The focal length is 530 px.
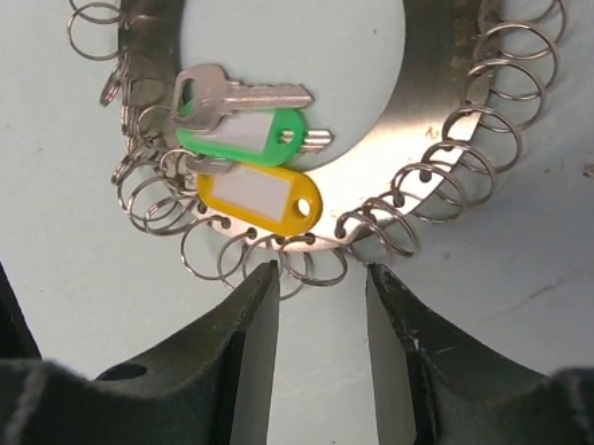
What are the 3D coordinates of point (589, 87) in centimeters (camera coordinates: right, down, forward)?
(7.8, -3.6, 13.5)

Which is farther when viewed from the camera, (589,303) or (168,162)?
(168,162)

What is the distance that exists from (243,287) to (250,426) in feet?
0.12

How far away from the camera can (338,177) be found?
170 mm

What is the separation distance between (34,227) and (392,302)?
196mm

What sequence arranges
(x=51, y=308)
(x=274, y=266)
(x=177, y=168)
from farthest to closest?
(x=51, y=308)
(x=177, y=168)
(x=274, y=266)

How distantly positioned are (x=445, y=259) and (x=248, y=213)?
68 mm

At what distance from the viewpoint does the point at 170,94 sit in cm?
19.5

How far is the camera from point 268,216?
179 millimetres

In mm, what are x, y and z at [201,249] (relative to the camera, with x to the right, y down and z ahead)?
(-36, 10, 203)

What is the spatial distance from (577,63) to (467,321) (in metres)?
0.08

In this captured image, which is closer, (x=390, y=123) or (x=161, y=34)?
(x=390, y=123)

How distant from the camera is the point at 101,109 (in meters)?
0.22

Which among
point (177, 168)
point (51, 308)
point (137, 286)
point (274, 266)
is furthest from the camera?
point (51, 308)

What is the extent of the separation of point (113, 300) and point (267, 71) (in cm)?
12.0

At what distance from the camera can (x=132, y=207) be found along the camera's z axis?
21.3 cm

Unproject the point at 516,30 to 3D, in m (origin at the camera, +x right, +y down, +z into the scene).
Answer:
(0.061, -0.053, 0.140)

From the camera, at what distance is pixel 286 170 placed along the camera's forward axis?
0.577ft

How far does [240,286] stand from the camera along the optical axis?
0.407 feet

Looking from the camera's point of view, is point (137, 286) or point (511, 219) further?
point (137, 286)

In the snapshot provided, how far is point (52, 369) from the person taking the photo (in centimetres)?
3.6

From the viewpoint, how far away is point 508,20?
14.1cm

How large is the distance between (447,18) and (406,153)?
0.04m
